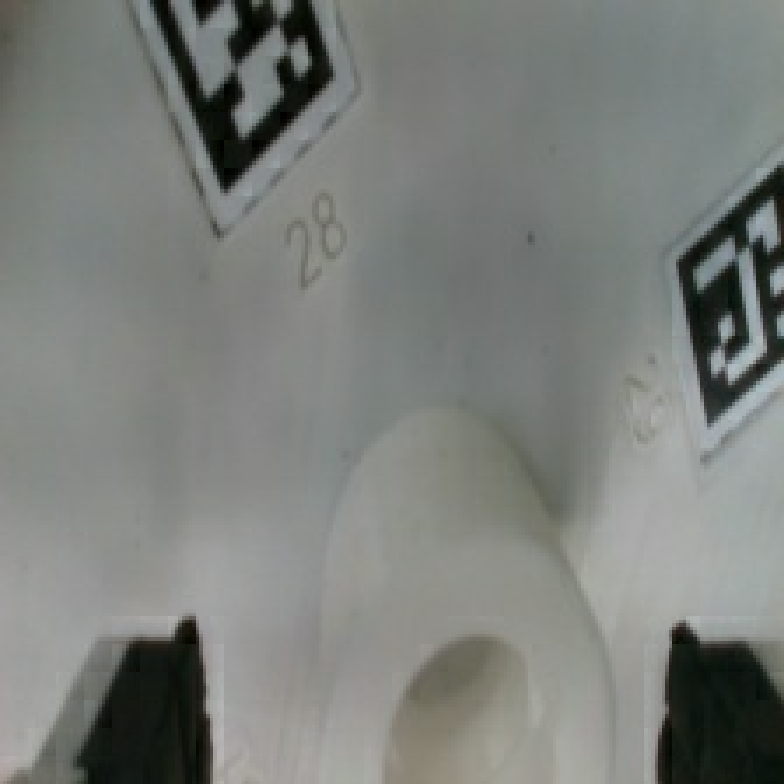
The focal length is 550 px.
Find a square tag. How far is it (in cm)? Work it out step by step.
Location: (250, 85)
Edge pixels: (177, 117), (347, 53)
Apparent size = sqrt((347 - 177)^2 + (117 - 53)^2) = 182 px
Actual size: about 2.6 cm
Depth = focal length * actual size / apparent size = 550 * 2.6 / 182 = 7.9 cm
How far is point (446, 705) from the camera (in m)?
0.10
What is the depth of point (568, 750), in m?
0.08
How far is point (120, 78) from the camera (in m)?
0.08
